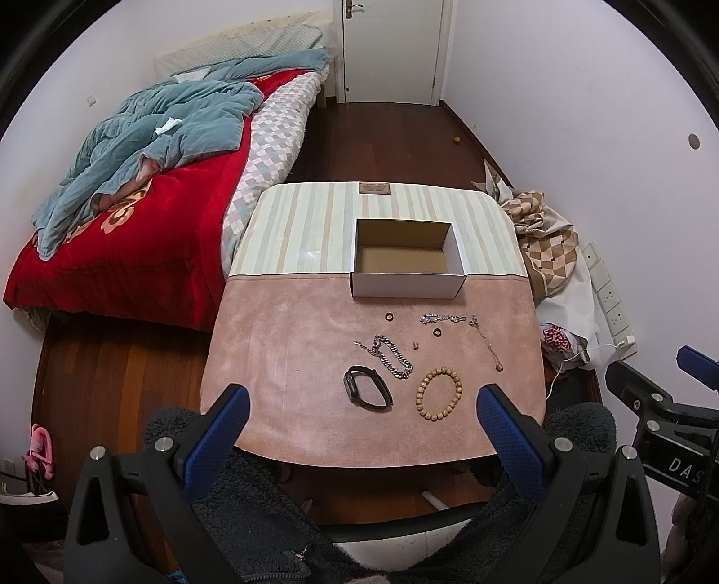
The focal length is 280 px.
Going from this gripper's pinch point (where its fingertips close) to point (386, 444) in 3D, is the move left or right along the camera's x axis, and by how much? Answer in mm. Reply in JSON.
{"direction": "right", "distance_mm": 35}

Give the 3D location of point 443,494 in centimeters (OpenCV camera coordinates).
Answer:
(24.7, 57.4, 66.5)

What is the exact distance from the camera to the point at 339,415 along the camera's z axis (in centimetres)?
37.5

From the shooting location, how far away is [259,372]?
40.4cm

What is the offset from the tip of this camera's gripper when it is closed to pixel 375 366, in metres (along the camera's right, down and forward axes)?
(0.022, 0.060, 0.283)

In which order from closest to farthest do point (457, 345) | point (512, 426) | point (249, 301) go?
point (512, 426) → point (457, 345) → point (249, 301)

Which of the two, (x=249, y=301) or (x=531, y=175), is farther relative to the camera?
(x=531, y=175)

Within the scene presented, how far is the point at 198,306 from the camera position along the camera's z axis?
61.6 cm

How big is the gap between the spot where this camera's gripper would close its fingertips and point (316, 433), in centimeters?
28.1

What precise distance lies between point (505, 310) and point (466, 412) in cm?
20.8

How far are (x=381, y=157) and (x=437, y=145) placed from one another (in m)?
0.458

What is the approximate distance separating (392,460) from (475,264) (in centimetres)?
39.3

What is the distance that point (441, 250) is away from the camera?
1.721ft

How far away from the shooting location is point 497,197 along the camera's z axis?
101.4cm

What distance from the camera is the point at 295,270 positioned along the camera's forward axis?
19.74 inches

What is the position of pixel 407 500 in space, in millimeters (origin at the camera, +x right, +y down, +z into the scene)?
(137, 581, 659)

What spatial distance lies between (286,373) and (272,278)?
185mm

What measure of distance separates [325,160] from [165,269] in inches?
48.99

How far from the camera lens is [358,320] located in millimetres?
451

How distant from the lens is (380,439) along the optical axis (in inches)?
14.07

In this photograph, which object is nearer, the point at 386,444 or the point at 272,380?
the point at 386,444

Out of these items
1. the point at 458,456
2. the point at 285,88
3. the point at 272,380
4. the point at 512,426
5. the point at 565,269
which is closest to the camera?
the point at 512,426

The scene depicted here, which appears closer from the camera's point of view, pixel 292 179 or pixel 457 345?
pixel 457 345

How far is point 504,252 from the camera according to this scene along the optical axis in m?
0.533

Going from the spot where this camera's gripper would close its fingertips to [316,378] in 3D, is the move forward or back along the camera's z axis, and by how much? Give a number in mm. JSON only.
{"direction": "forward", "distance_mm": 271}

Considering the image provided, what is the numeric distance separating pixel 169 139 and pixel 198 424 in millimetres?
974

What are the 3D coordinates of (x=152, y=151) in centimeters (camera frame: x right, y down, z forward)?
(-66.0, -48.4, 57.6)
